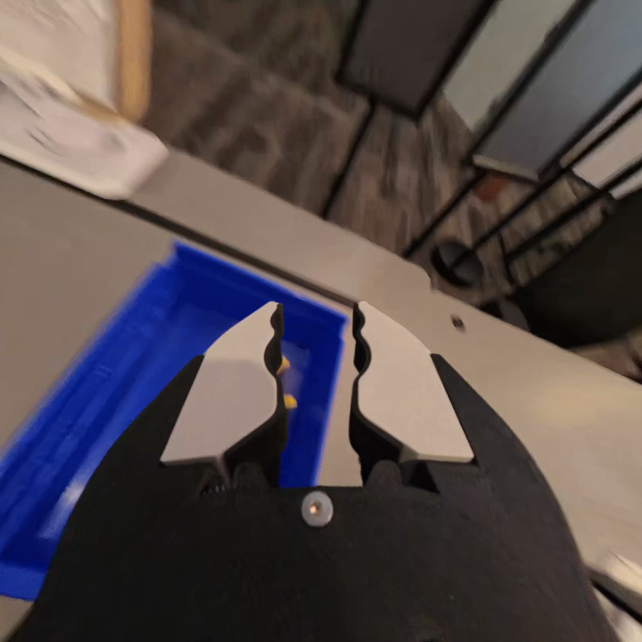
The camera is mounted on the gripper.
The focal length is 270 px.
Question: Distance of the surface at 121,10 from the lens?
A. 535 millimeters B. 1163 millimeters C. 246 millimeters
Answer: C

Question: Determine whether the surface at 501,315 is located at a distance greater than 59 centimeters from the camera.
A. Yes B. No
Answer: A

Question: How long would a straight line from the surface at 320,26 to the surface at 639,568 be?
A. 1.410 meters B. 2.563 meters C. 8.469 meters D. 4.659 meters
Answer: D

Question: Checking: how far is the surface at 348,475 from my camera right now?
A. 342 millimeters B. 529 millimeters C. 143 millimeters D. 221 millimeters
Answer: A

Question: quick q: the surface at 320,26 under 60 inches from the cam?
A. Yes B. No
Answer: B

